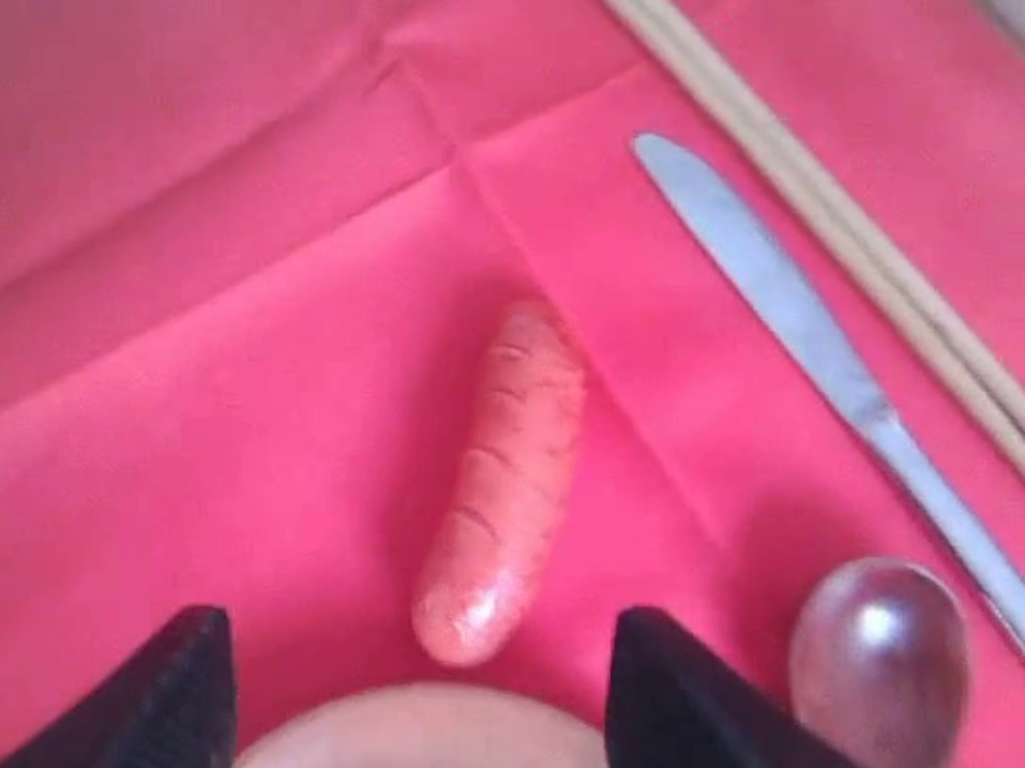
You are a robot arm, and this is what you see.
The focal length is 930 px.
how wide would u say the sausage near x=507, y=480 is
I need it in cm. 2.7 centimetres
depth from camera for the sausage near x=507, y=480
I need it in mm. 219 millimetres
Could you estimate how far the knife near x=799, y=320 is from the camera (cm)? 24.8 centimetres
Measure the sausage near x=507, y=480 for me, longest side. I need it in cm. 9.5 centimetres
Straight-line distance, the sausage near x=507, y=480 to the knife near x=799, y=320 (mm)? 94 millimetres
